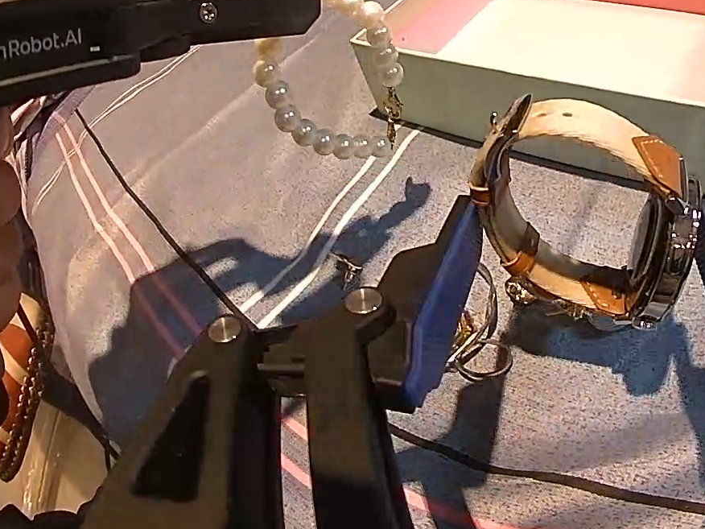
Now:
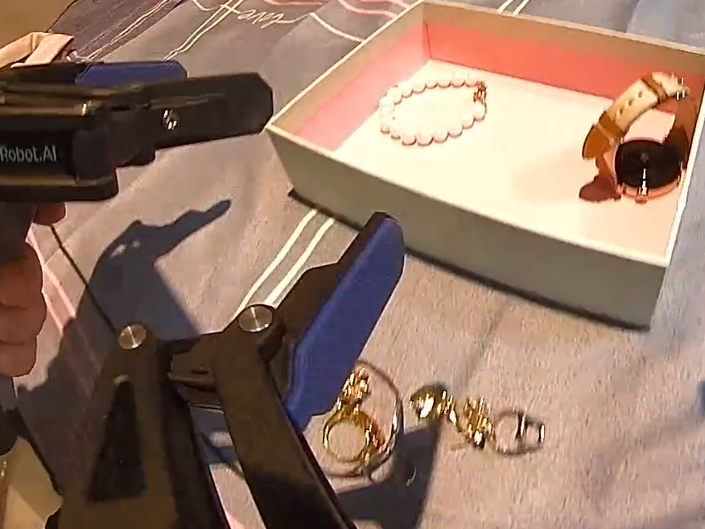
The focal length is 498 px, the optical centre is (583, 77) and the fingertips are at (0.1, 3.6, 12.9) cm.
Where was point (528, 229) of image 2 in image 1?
[618, 92]
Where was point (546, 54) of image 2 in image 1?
out of view
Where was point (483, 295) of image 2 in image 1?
[575, 182]
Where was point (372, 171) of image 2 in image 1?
[453, 60]
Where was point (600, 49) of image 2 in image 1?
out of view
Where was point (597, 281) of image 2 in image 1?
[691, 148]
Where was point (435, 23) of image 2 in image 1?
out of view
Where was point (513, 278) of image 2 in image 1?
[604, 162]
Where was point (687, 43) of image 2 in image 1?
out of view
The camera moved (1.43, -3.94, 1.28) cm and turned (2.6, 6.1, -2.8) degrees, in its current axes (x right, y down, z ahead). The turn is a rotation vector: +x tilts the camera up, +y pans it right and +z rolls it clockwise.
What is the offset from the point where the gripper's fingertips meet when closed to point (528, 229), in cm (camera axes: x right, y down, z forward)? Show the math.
Same point in image 1: (618, 92)
Lens distortion: small
Without the rotation = (618, 92) rotated by (-2.6, -6.1, 2.8) degrees = (564, 115)
Shift in y = 115 - 229 = -114 px
Pixels from centre = 115 - 77 = 38 px
Depth = (focal length · move down - pixels from centre · move ahead) / shift = (498 · (-3.94) - 38 · 1.28) / (-114) = (-1962.12 - 48.64) / (-114) = -2010.76 / (-114) = 17.6 cm
Right of the camera ≈ -2.0 cm
Down from the camera ≈ 5.6 cm
Offset = (right, down, depth) - fingertips = (-2.0, 5.6, 17.6) - (0.1, 3.6, 12.9) = (-2.1, 2.0, 4.7) cm
Between the fingers? no
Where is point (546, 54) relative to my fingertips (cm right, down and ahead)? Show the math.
Same point in image 1: out of view, so can't triangulate
Depth by eye ≈ 30.9 cm
Right of the camera = (x - centre x) · depth / focal length = (546 - 583) · 30.9 / 498 = -2.3 cm
Down from the camera = (y - centre y) · depth / focal length = (54 - 77) · 30.9 / 498 = -1.4 cm
Offset = (right, down, depth) - fingertips = (-2.3, -1.4, 30.9) - (0.1, 3.6, 12.9) = (-2.4, -5.0, 18.0) cm
Between the fingers? no
